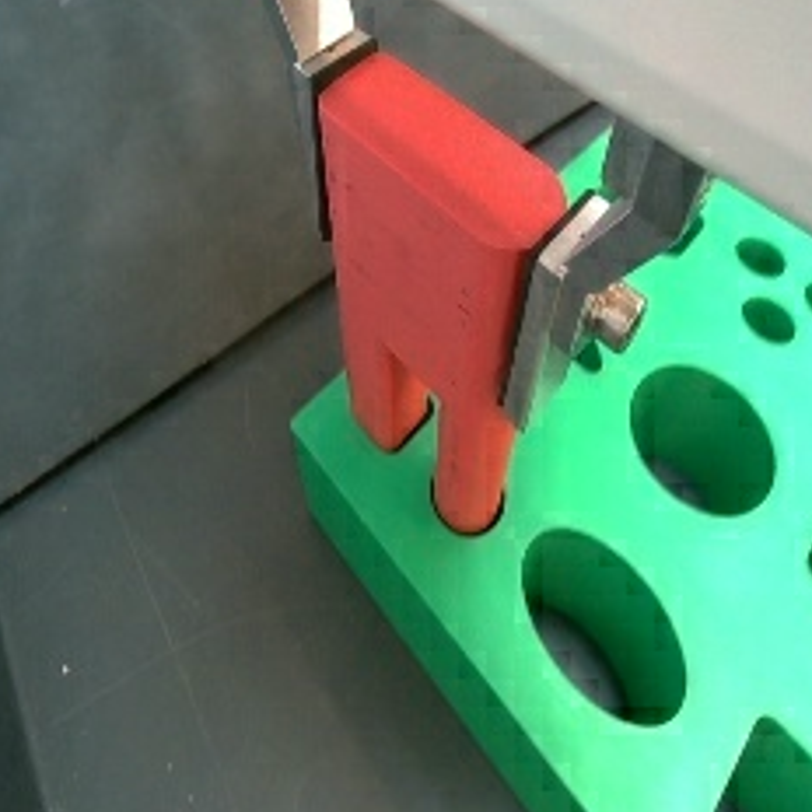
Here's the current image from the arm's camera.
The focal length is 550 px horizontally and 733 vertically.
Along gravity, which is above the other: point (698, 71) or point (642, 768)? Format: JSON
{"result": "point (698, 71)"}
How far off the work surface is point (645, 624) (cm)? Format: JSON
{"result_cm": 3.8}
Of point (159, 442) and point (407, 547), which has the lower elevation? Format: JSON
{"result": "point (159, 442)"}
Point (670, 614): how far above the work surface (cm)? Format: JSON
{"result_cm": 5.0}
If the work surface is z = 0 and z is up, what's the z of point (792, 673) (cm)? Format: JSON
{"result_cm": 5.0}
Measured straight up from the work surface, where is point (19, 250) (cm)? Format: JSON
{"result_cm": 6.3}
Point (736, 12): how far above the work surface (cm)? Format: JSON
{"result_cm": 19.5}
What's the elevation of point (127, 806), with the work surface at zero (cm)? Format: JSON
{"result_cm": 0.0}
